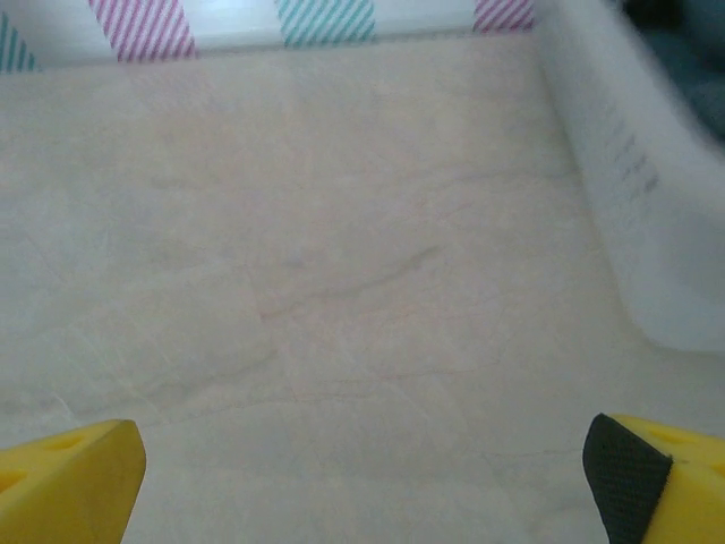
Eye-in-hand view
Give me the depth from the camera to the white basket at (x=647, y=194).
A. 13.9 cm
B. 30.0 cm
A
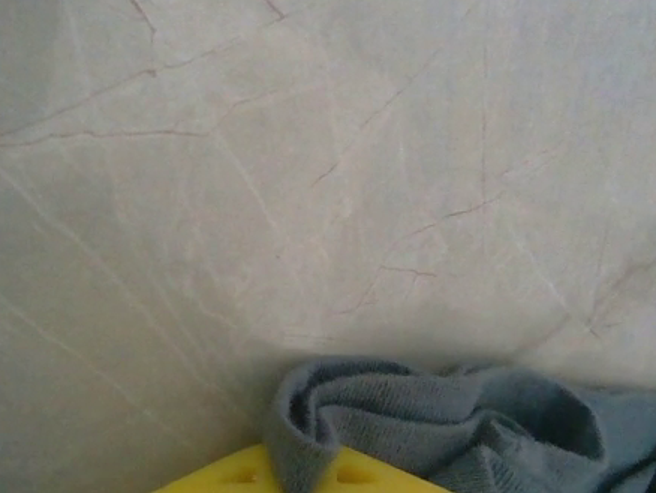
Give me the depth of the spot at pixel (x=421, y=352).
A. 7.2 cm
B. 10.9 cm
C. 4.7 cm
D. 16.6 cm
B
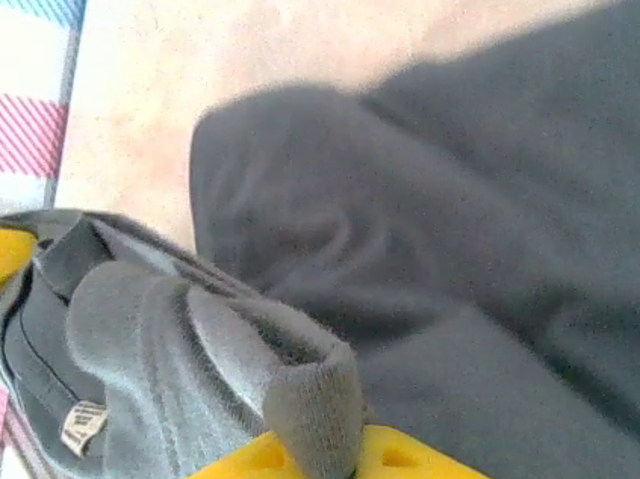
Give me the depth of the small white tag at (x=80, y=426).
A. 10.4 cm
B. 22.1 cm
B
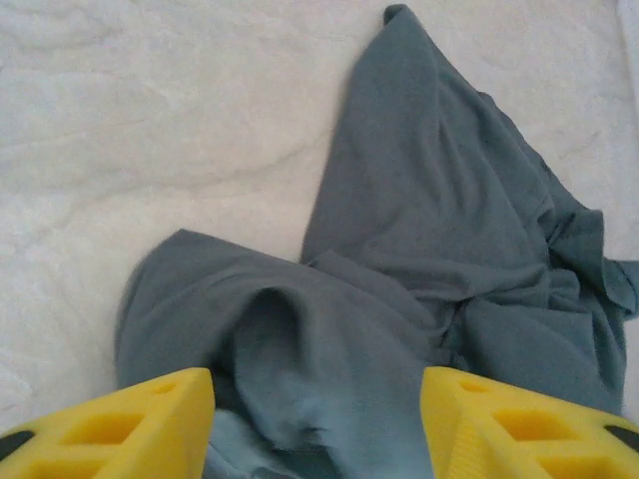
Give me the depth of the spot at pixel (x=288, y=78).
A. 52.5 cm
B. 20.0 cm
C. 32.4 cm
C
